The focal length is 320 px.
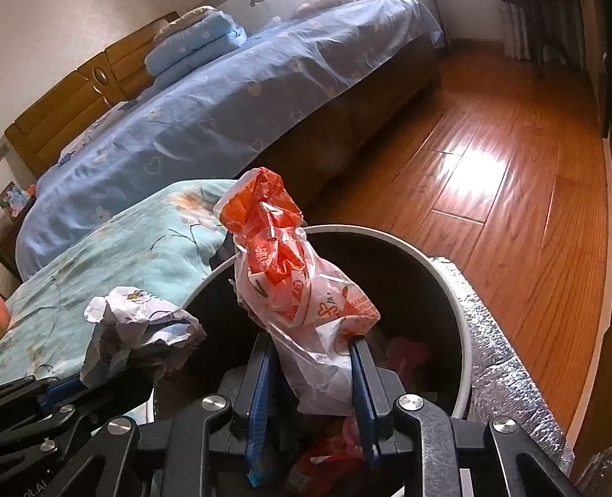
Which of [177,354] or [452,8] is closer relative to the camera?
[177,354]

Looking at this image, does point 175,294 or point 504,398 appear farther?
point 504,398

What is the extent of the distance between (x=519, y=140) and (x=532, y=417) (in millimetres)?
997

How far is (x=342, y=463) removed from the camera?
0.17m

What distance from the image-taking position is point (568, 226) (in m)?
0.62

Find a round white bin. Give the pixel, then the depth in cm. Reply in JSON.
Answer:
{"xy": [455, 320], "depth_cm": 14.8}

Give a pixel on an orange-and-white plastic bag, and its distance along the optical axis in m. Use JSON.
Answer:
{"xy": [295, 284], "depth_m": 0.113}

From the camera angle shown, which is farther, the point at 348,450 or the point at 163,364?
the point at 348,450

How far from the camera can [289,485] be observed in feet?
0.61

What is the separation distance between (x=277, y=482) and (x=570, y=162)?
1146 millimetres

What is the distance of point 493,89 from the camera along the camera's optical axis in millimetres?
1194

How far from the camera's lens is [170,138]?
0.60 metres

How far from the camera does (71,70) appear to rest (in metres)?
1.69

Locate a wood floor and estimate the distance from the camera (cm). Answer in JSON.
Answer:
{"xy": [482, 175], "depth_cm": 85.8}

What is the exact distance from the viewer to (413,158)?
1024 mm

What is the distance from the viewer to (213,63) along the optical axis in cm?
129.1

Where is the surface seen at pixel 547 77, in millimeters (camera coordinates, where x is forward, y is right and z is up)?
(1133, 1266, 920)

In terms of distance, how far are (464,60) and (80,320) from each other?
2125mm

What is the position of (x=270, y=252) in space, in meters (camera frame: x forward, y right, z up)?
(0.121, -0.013, -0.002)

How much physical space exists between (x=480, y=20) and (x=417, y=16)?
98.8 centimetres
